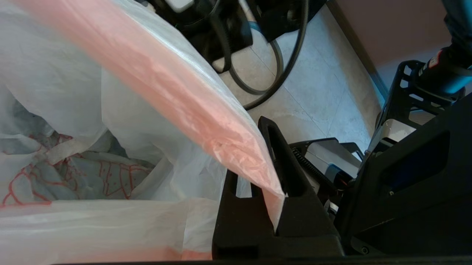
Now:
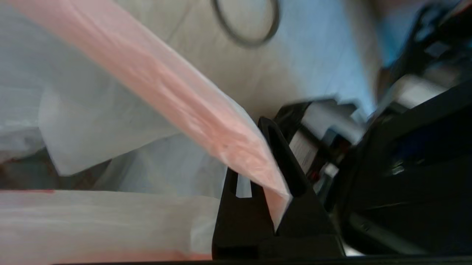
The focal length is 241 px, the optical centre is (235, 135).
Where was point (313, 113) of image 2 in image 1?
[315, 151]
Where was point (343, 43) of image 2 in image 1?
[340, 94]
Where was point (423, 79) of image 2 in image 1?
[407, 123]
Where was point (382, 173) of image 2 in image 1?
[375, 198]
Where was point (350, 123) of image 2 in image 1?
[350, 163]
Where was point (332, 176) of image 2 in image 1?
[335, 211]
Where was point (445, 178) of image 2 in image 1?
[419, 192]
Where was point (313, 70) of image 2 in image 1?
[315, 117]
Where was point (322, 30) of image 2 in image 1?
[320, 83]
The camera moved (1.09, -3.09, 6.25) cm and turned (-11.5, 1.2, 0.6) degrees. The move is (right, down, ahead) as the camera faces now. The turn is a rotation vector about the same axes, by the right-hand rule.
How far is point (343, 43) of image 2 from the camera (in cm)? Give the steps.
Same point in image 1: (340, 94)
Lens distortion: small
Without the rotation = (340, 94) rotated by (11.5, -1.2, -0.6) degrees = (339, 41)
Parallax in x = 339 - 343 = -4 px, too small to triangulate
Depth by eye ≈ 100.4 cm
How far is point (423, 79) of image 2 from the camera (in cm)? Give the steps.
Same point in image 1: (407, 123)
Lens distortion: small
Without the rotation = (407, 123) rotated by (11.5, -1.2, -0.6) degrees = (404, 72)
Parallax in x = 404 - 423 = -19 px
Pixels from centre = 404 - 235 = 169 px
Depth = (focal length × move right - pixels from centre × move ahead) / parallax = (241 × 1.09 - 169 × 6.25) / (-19) = (262.69 - 1056.25) / (-19) = -793.56 / (-19) = 41.8 cm
